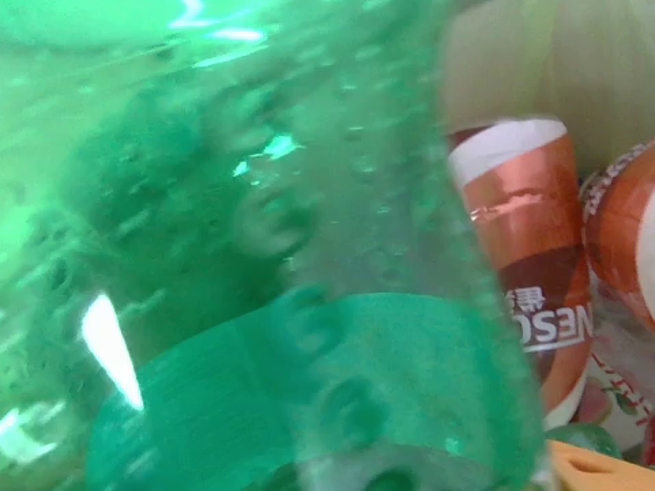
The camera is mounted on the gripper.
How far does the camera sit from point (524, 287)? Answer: ~16.8 centimeters
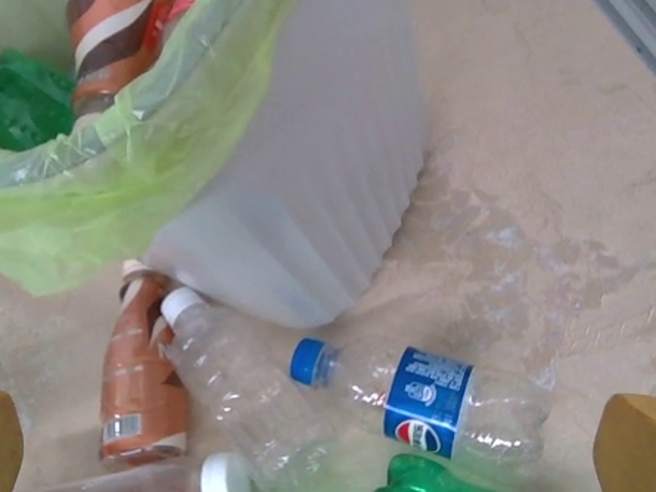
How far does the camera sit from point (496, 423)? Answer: ~33.5 centimeters
